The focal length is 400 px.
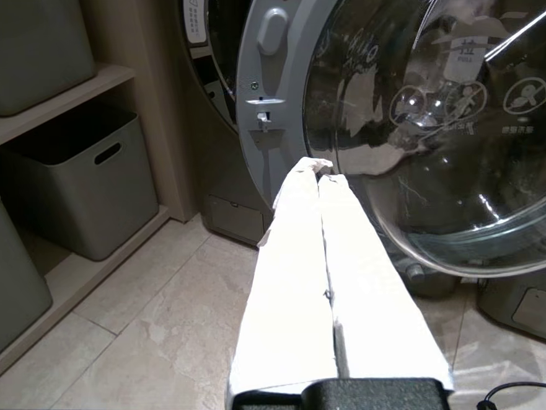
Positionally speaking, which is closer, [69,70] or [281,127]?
[281,127]

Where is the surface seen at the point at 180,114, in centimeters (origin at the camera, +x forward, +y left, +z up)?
(102.8, 23.8, 23.1)

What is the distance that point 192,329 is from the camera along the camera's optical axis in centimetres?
93.1

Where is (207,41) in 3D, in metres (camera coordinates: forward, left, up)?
(0.819, 0.135, 0.334)

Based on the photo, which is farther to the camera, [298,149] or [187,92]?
[187,92]

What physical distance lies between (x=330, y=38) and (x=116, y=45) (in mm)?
691

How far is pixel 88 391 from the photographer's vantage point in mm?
832

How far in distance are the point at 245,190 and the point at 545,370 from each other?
75.0cm

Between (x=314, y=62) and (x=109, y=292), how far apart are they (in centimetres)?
84.3

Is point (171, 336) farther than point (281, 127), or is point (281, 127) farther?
point (171, 336)

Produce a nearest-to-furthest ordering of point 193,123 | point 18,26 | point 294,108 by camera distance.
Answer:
1. point 294,108
2. point 18,26
3. point 193,123

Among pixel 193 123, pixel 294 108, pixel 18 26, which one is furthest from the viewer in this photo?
pixel 193 123

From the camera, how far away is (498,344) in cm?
85.0

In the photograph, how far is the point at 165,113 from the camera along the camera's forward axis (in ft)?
3.28

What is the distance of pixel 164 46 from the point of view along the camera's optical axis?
935 millimetres

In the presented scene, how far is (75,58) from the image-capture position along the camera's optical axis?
849 millimetres

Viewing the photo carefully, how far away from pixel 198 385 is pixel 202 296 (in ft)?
0.73

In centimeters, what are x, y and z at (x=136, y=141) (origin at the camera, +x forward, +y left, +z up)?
(104.2, 35.5, 16.4)

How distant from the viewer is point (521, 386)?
780 millimetres

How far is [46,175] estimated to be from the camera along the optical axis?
2.927 ft

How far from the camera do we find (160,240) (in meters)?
1.15

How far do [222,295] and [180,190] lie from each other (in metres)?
0.33

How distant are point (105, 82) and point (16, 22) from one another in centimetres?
20.4
